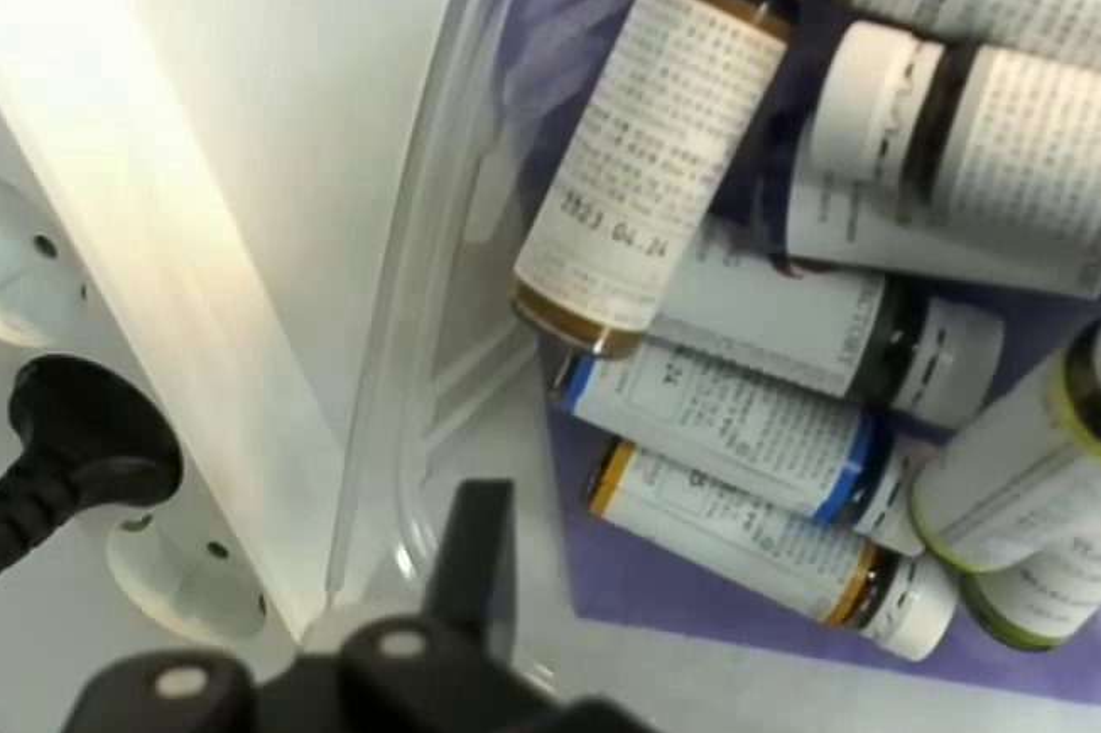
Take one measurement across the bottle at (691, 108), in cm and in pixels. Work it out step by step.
Actual size ≈ 2.3 cm
Edges: (606, 67), (743, 133)
Size in pixels = sqrt((743 - 606)^2 + (133 - 67)^2) = 152 px
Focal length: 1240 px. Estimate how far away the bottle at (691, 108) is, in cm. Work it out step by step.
Distance from the camera = focal length * actual size / size in pixels = 1240 * 2.3 / 152 = 18.8 cm
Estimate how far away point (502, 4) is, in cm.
21.6
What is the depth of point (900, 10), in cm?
17.2
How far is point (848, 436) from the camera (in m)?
0.222
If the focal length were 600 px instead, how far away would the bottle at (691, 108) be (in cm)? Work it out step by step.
Distance from the camera = focal length * actual size / size in pixels = 600 * 2.3 / 152 = 9.1 cm
